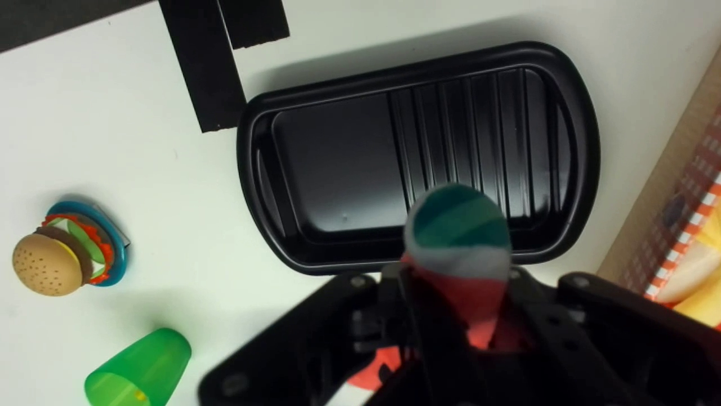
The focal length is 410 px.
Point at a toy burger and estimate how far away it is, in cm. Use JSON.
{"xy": [68, 248], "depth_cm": 38.5}
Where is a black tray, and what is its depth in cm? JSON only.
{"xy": [343, 164], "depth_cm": 33.5}
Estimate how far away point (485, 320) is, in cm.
12.4
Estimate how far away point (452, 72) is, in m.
0.26
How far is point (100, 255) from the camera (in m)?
0.41
